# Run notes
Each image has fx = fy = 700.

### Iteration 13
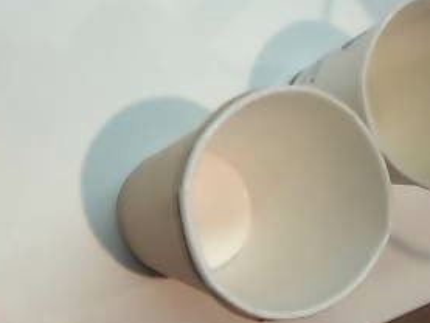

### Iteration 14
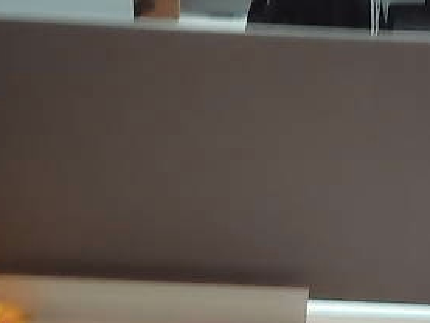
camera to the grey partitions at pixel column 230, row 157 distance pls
31.3 inches

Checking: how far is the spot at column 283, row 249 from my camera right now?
32.7 inches

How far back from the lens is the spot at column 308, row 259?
32.8 inches

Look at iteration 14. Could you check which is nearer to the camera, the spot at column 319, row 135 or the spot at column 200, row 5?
the spot at column 319, row 135

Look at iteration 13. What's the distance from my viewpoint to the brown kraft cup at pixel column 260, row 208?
11.9 inches

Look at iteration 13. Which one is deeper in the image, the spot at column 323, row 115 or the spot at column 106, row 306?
the spot at column 106, row 306

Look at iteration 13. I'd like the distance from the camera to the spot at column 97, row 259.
11.5 inches

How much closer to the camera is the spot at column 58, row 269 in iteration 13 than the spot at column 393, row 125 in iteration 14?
19.3 inches

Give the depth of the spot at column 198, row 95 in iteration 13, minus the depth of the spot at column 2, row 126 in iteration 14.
-18.8 inches

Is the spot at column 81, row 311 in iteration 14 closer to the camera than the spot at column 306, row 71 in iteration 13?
no

